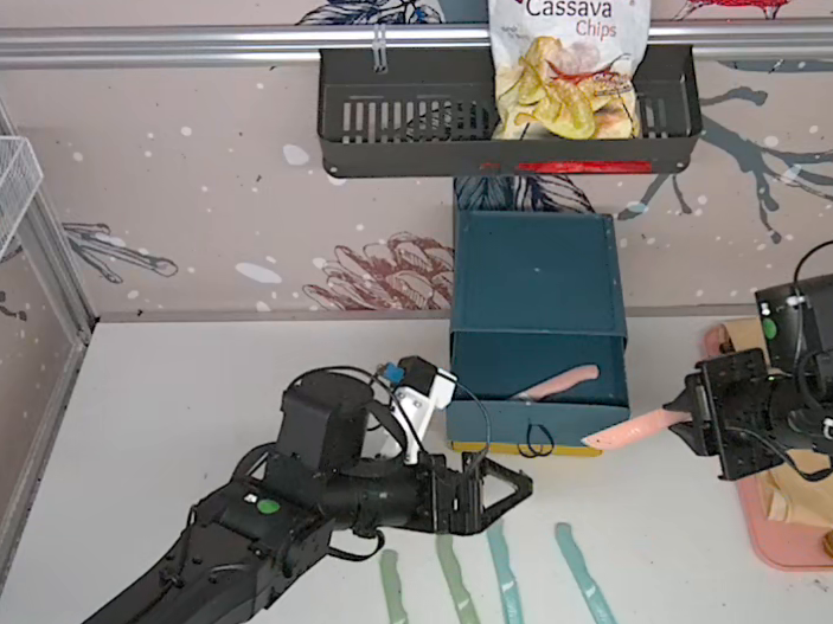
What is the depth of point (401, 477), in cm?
70.7
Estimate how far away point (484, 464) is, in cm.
70.1
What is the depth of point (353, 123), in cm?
95.7
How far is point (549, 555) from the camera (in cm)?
98.3
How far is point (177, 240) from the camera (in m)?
1.192
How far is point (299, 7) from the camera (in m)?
0.938
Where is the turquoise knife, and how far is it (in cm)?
(570, 546), 99.1 cm
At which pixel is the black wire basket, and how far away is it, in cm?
(390, 110), 95.8 cm
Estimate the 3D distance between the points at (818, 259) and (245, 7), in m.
0.674
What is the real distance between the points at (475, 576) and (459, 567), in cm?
2.1
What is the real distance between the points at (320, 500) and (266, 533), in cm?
5.8
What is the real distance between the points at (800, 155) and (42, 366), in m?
1.056
